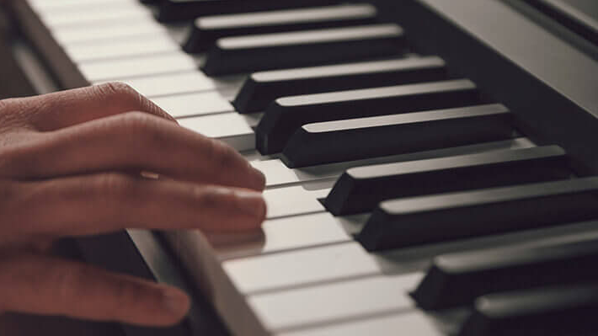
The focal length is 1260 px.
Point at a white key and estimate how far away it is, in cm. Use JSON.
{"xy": [301, 267], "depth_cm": 41.1}
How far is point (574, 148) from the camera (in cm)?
46.2
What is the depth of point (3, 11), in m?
0.68
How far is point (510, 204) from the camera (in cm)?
43.2
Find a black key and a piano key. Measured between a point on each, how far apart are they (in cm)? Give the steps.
Black key: pixel (443, 176), depth ≈ 44.6 cm
Piano key: pixel (335, 170), depth ≈ 46.1 cm
Gap across the image ≈ 3.6 cm
Depth gap = 46.1 - 44.6 = 1.5 cm
Straight-line distance = √(gap across the image² + depth gap²) = √(3.6² + 1.5²) = 3.9 cm
